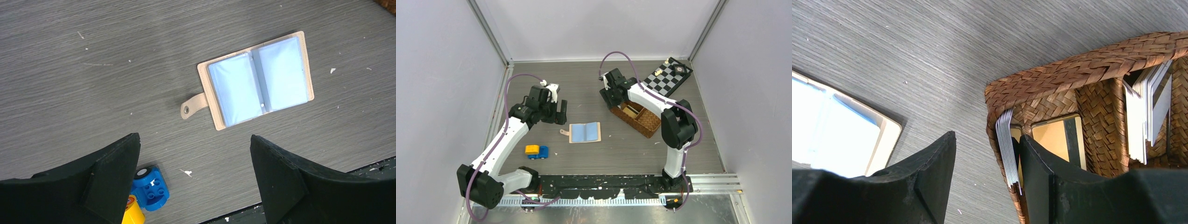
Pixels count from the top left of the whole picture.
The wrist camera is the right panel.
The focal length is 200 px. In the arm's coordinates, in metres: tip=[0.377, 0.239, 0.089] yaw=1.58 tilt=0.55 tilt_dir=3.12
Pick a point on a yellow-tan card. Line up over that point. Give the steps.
Yellow-tan card: pixel (1053, 140)
Where the gripper would land: (987, 106)
Gap right in the picture ~ 0.075 m
Gap up in the picture ~ -0.038 m
Picture right, in the arm's axes = (cos(yaw), sin(yaw)) = (cos(1.58), sin(1.58)) = (-0.009, 1.000)
Picture up, in the arm's axes = (-sin(yaw), cos(yaw)) = (-1.000, -0.009)
Move = gap right * picture right + gap up * picture up = 0.075 * (-0.009, 1.000) + (-0.038) * (-1.000, -0.009) = (0.037, 0.075) m
Goal = tip + move = (0.377, 0.239) + (0.037, 0.075) = (0.414, 0.314) m
Length of the move = sqrt(0.037**2 + 0.075**2) = 0.084 m
Lined up already (within 0.02 m)? 0.084 >= 0.02, so no
